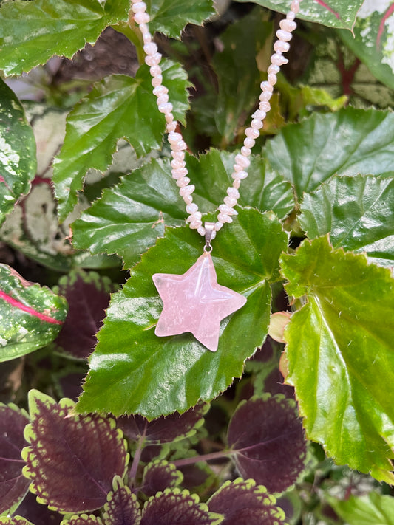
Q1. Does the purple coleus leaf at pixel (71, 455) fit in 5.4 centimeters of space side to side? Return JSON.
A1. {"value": true}

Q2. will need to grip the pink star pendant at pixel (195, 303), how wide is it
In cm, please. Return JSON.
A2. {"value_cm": 2.9}

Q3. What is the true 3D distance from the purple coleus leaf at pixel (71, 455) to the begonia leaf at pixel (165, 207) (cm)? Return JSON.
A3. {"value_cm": 9.3}

